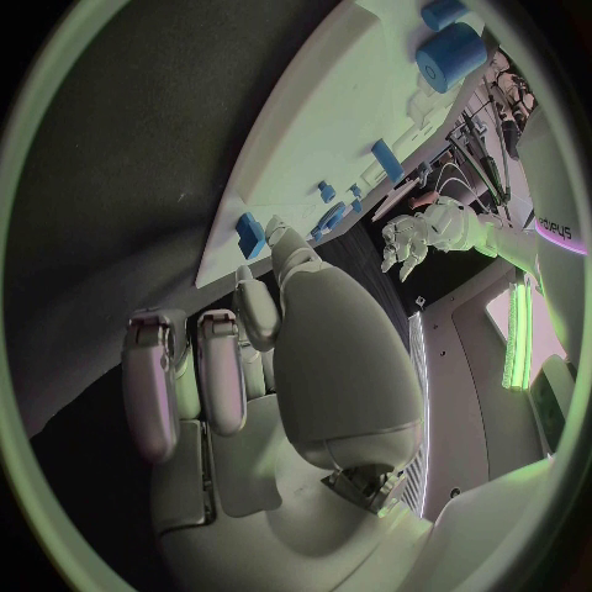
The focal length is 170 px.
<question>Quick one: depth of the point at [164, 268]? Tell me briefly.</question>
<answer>The camera is 4.2 in from the point at [164, 268].</answer>
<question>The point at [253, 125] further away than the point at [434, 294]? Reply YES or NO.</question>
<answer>NO.</answer>
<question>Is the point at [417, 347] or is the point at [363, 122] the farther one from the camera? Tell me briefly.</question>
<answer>Farther: the point at [417, 347]</answer>
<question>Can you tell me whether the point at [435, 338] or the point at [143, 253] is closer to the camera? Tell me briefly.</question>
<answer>The nearer one is the point at [143, 253].</answer>
